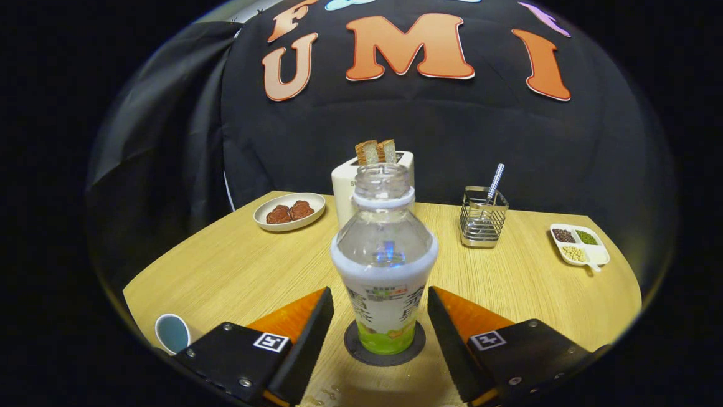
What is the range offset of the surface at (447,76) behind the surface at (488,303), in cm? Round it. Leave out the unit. 18
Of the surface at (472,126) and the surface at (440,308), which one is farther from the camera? surface at (472,126)
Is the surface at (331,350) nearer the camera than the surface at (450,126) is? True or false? true
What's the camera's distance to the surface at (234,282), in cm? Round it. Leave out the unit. 27
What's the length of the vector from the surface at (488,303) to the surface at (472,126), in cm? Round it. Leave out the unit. 43
